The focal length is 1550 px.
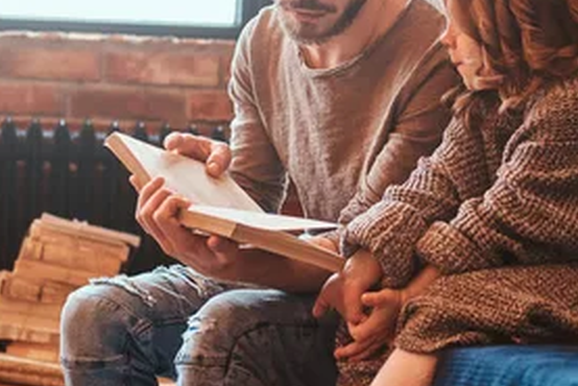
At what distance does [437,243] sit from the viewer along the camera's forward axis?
1710 millimetres

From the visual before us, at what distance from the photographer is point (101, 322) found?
203cm

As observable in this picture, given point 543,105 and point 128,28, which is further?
point 128,28

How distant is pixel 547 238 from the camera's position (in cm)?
166

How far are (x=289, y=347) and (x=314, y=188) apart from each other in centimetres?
35

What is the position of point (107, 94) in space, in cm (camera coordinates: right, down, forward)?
(-41, -22, 355)

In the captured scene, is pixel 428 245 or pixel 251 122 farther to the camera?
pixel 251 122

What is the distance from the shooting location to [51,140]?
134 inches

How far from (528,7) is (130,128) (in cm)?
183

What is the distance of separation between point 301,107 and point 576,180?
2.01ft

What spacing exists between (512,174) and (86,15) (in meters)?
2.16

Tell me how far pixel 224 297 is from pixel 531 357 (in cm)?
50

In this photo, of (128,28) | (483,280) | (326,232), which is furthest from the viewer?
(128,28)

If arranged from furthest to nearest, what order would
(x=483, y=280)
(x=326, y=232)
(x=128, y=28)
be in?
(x=128, y=28) → (x=326, y=232) → (x=483, y=280)

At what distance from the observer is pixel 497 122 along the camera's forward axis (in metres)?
1.79

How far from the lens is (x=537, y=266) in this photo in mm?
1691

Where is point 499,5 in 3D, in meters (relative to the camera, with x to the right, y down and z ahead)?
(0.24, -0.22, 1.79)

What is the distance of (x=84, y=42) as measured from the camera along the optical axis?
3.53 m

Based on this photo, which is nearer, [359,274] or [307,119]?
[359,274]

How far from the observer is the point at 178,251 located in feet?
6.44

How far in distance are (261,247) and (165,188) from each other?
18 cm

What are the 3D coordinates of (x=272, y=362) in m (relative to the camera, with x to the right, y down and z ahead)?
(-0.02, 0.21, 1.89)

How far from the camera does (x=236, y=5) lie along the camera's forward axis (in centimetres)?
374
